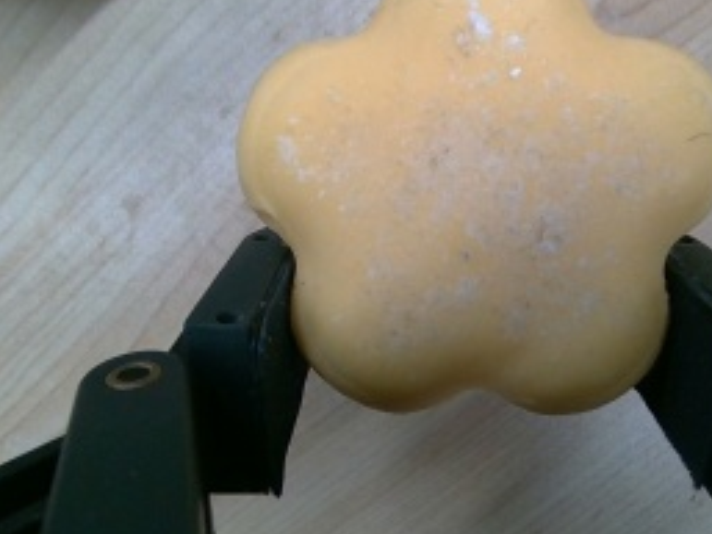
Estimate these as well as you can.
estimated depth of the surface at x=59, y=164 - 13.8 cm.
the surface at x=9, y=421 distance to camera - 14.9 cm.
the surface at x=674, y=383 observed depth - 8.0 cm.
estimated depth of the surface at x=436, y=159 - 7.1 cm.
